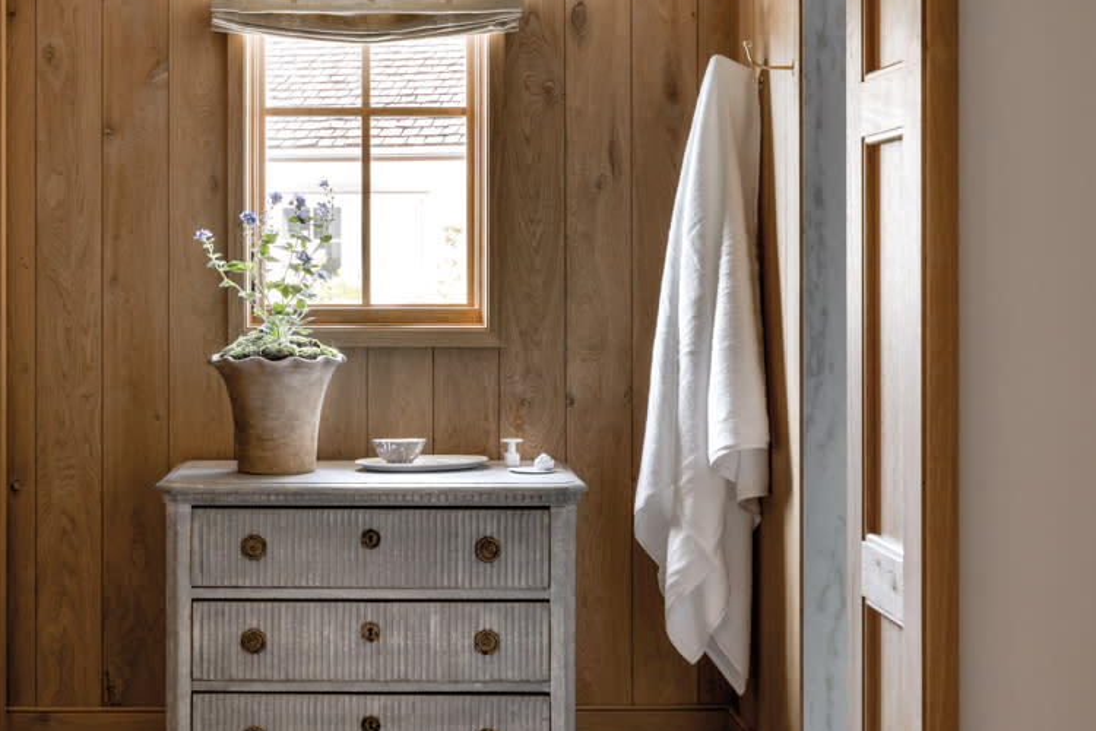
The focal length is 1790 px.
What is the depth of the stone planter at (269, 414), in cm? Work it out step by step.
Edges: (211, 360), (344, 360)
True size ≈ 30.5 cm
Apparent size = 344 − 211 = 133 px
Depth = focal length × true size ÷ apparent size = 1790 × 30.5 ÷ 133 = 410.5 cm
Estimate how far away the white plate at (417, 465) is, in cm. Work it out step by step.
Edges: (353, 463), (493, 463)
True size ≈ 33.0 cm
Apparent size = 493 − 353 = 140 px
Depth = focal length × true size ÷ apparent size = 1790 × 33.0 ÷ 140 = 421.9 cm
